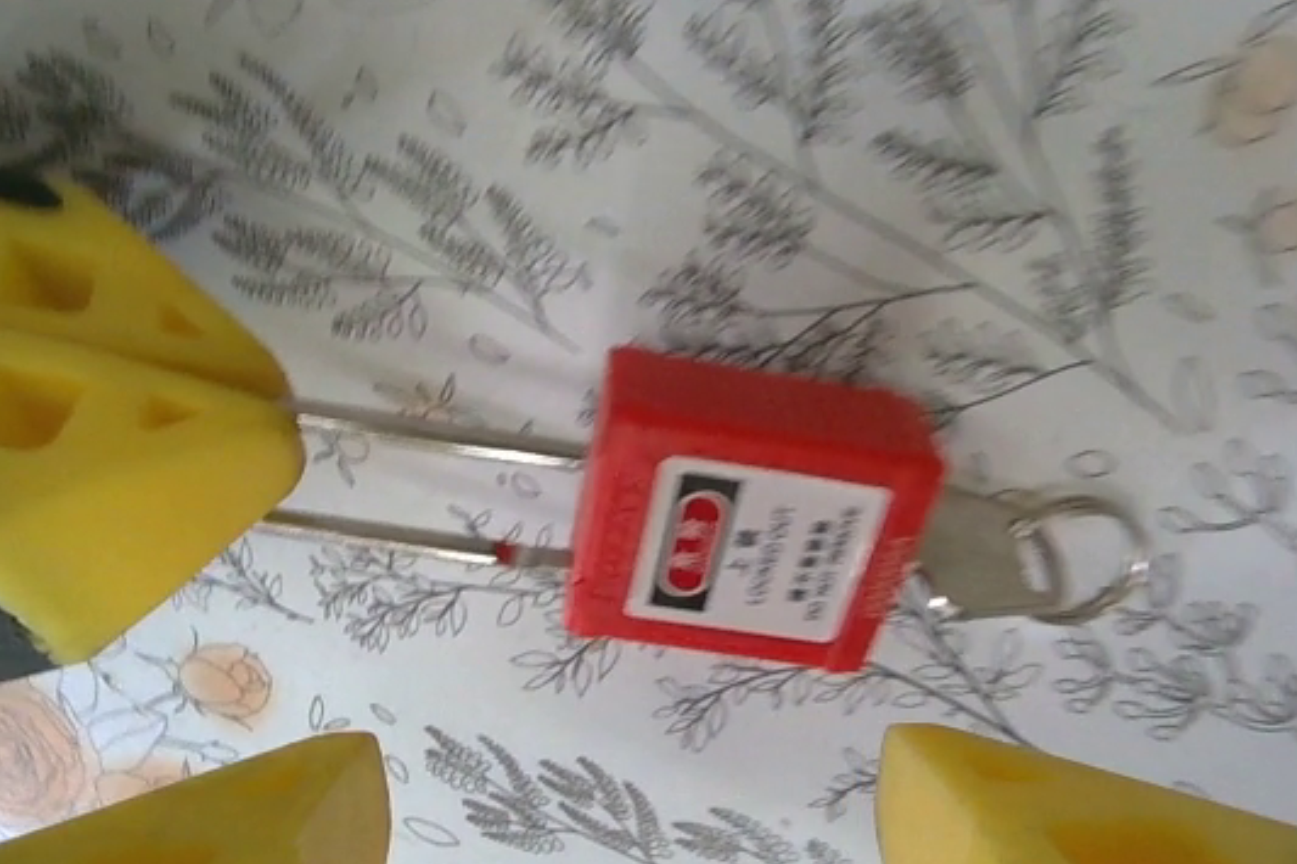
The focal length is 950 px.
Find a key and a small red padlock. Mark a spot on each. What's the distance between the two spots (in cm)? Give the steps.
Key: at (1030, 558), depth ≈ 14.9 cm
Small red padlock: at (745, 534), depth ≈ 12.7 cm
Difference in the image plane ≈ 4.8 cm
Depth difference = 14.9 - 12.7 = 2.2 cm
Total distance = √(difference in the image plane² + depth difference²) = √(4.8² + 2.2²) = 5.3 cm
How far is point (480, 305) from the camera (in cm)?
15.2
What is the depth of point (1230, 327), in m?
0.135
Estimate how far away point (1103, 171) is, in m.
0.132
